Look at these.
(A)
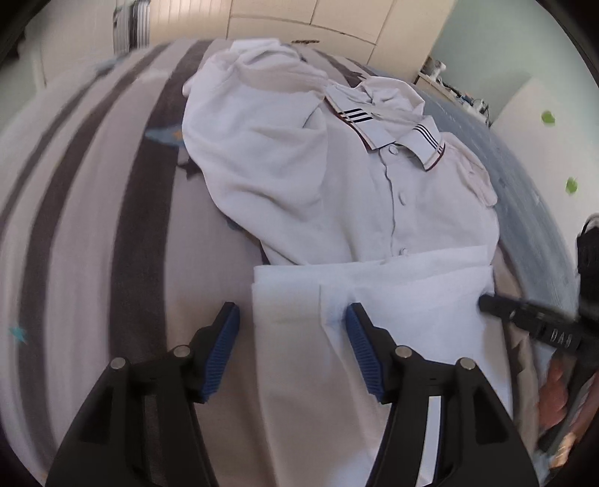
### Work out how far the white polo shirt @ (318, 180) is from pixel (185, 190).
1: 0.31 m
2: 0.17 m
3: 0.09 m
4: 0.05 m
3: 0.09 m

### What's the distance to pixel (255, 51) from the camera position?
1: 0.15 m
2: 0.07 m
1: 0.15 m

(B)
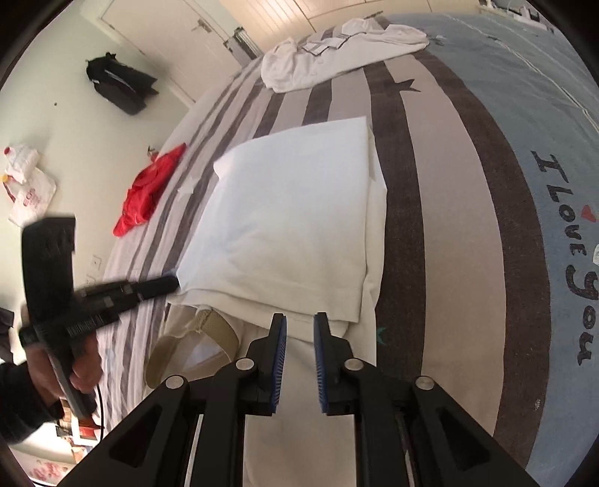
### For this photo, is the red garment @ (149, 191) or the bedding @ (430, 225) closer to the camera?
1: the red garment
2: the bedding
2: the bedding

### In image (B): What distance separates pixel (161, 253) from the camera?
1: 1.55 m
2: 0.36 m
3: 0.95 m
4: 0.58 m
2: 0.36 m

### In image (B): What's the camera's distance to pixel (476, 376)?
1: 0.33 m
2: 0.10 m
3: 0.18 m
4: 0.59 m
2: 0.10 m

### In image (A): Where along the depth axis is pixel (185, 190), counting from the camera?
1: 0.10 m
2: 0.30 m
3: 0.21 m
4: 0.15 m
4: 0.15 m

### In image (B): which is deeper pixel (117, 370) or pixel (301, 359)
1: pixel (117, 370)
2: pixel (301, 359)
1: pixel (117, 370)

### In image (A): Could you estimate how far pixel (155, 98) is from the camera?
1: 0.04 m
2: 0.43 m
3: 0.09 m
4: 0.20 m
4: 0.20 m

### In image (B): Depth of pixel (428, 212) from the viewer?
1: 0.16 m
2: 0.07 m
1: 0.16 m

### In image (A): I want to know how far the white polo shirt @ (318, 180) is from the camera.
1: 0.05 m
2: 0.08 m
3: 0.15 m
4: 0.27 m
3: 0.15 m

